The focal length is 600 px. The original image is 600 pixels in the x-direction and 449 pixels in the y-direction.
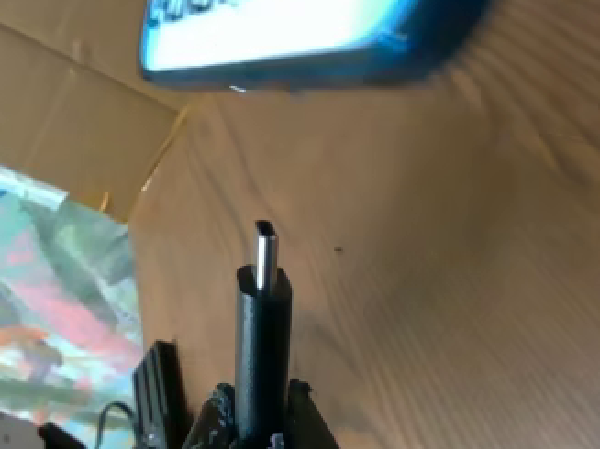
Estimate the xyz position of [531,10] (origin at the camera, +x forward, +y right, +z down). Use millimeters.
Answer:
(412, 153, -143)

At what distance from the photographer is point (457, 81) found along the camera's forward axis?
0.44 metres

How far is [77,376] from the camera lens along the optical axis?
3.724 ft

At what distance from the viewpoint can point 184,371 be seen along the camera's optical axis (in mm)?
621

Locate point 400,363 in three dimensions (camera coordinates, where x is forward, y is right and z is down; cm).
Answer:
(39.0, 6.4, 8.9)

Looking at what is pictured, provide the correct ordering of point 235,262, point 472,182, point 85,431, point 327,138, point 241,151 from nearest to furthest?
point 472,182, point 327,138, point 235,262, point 241,151, point 85,431

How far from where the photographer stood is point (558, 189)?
13.60 inches

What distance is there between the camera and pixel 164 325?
699mm

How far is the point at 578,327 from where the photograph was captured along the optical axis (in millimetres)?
308

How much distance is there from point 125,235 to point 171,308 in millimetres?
349

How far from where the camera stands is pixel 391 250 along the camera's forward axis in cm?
43.4

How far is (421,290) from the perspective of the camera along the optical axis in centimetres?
39.9

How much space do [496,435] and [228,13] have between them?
304 millimetres

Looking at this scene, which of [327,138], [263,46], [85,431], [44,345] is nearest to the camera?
[263,46]

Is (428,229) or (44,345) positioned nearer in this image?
(428,229)

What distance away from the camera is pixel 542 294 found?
1.084ft

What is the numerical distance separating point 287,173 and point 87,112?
0.42 m

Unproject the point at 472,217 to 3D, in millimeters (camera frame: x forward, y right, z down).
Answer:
(387, 107, -5)

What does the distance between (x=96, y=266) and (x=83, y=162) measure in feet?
0.70

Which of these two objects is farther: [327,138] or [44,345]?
[44,345]

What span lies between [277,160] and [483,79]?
0.25 metres

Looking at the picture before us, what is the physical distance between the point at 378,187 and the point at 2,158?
64.1cm

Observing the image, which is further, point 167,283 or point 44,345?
point 44,345
